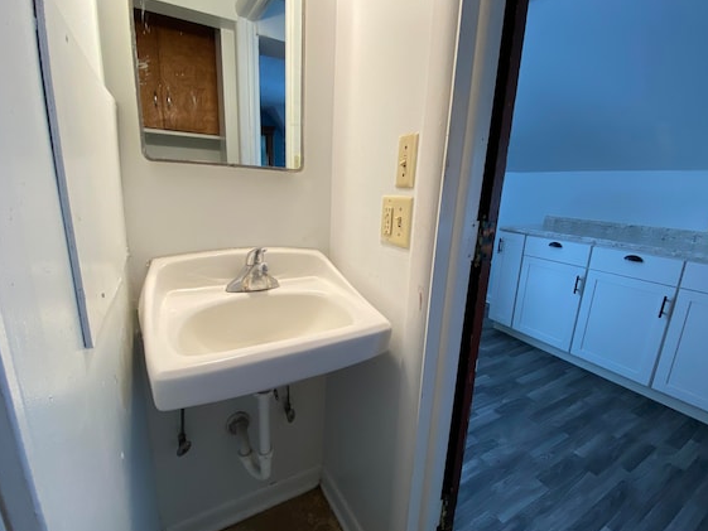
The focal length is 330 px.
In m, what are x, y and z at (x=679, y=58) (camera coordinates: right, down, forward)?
(1.52, -0.96, 1.52)

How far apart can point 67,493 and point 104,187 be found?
0.50 metres

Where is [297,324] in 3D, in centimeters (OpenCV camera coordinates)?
(-17, 18, 98)

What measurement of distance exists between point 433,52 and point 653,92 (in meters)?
1.87

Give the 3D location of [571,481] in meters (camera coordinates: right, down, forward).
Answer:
(0.89, 0.88, 1.33)

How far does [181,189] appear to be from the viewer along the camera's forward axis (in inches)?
36.2

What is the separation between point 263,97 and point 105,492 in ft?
3.29

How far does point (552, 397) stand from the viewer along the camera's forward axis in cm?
187

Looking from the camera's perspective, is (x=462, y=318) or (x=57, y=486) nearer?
(x=57, y=486)

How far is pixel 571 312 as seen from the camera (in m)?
2.19

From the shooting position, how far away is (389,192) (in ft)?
2.66

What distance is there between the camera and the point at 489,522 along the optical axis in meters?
1.16

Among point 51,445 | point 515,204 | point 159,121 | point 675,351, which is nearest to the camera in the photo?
point 51,445

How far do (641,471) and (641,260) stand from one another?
1094 mm

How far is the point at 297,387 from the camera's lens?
47.7 inches

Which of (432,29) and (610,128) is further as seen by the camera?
(610,128)

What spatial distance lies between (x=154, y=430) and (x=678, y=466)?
83.2 inches

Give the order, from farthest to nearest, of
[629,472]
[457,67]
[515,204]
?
[515,204]
[629,472]
[457,67]

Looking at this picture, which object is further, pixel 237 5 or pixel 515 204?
pixel 515 204

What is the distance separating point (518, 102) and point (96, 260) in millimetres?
2642

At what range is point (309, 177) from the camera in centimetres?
109

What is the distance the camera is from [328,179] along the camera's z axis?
112 centimetres

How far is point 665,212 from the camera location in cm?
217
